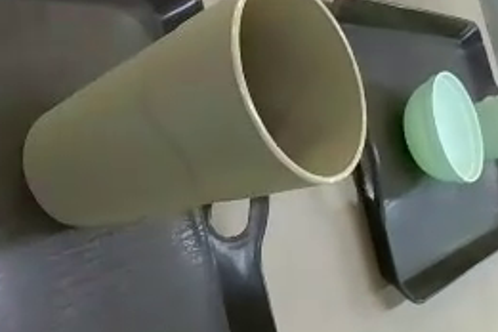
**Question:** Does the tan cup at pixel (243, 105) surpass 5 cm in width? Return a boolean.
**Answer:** True

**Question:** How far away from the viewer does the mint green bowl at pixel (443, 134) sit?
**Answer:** 67.2 cm

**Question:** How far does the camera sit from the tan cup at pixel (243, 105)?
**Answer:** 25.4 cm

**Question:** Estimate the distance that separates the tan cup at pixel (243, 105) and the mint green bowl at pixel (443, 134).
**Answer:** 44.7 cm

